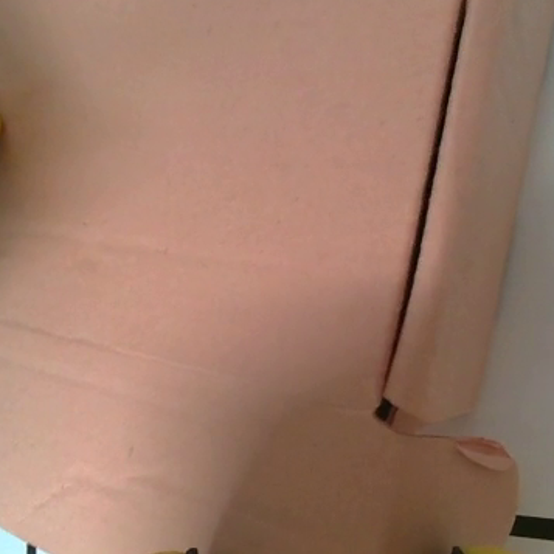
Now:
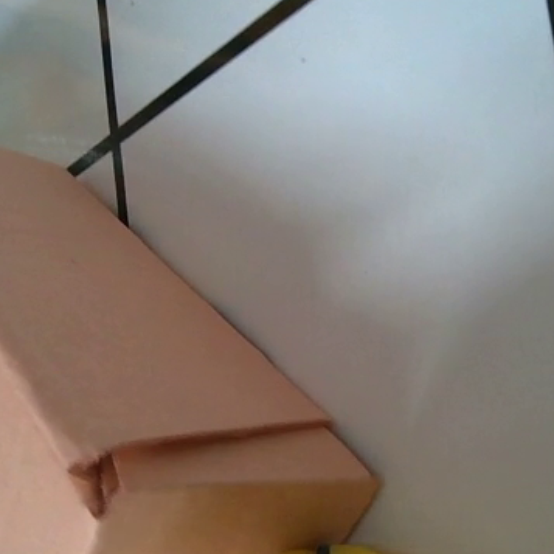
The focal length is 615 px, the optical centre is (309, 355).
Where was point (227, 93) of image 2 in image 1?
out of view
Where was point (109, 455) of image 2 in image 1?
moved
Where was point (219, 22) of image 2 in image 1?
out of view
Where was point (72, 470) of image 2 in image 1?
moved
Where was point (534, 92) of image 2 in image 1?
out of view
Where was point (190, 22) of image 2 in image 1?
out of view
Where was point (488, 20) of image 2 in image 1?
out of view
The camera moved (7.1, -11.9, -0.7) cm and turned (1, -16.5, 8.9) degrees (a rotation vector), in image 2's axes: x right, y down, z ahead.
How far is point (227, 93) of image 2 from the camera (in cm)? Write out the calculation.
Match in image 1: out of view, so can't triangulate
Estimated depth ~ 11.3 cm
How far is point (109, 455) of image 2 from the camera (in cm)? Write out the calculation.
Match in image 1: it moved, so can't triangulate
Estimated depth ~ 6.8 cm
